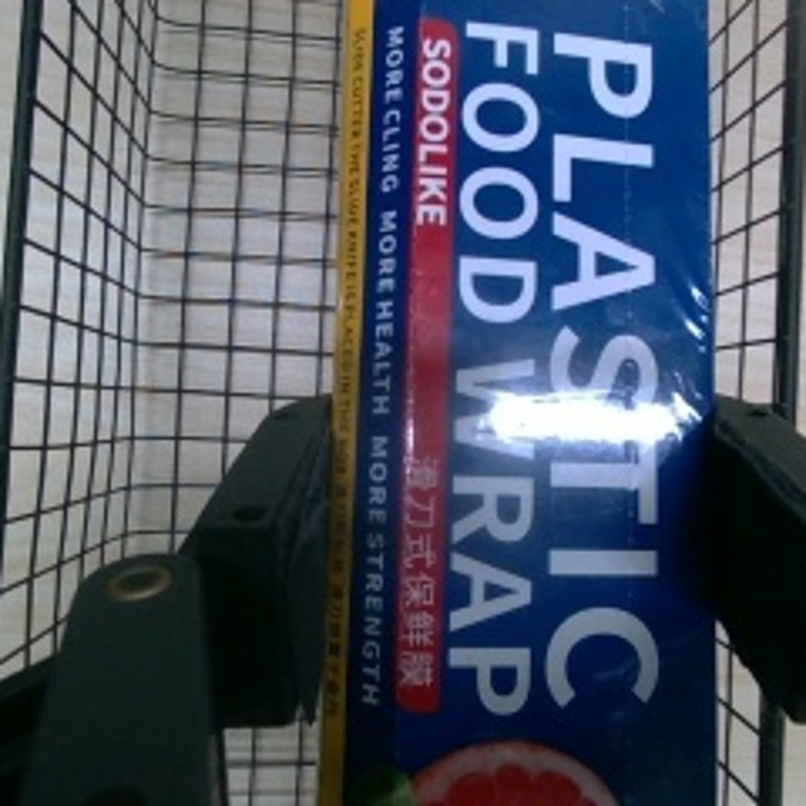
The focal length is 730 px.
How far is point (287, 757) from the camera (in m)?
0.210
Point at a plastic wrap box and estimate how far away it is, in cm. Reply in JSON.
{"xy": [535, 337], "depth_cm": 9.1}
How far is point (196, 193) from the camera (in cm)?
20.7
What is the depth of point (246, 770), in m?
0.208
